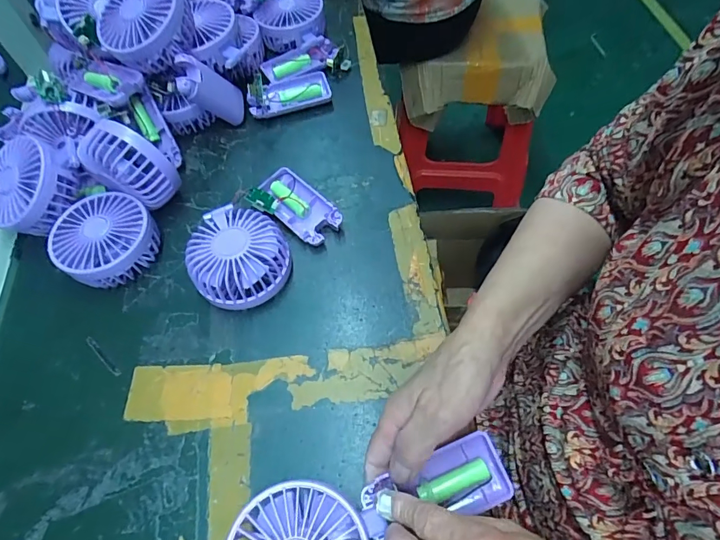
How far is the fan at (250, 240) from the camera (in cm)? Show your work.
Opposite edges: (308, 184), (200, 295)
Real size: about 14.1 cm
Apparent size = sqrt((308 - 200)^2 + (295 - 184)^2) = 155 px
Focal length: about 430 px
Distance from the camera = focal length * real size / apparent size = 430 * 14.1 / 155 = 39.1 cm
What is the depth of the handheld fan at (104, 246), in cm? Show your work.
Opposite edges: (47, 240), (160, 240)
Real size: about 10.5 cm
Apparent size = 160 - 47 = 113 px
Distance from the camera = focal length * real size / apparent size = 430 * 10.5 / 113 = 40.0 cm
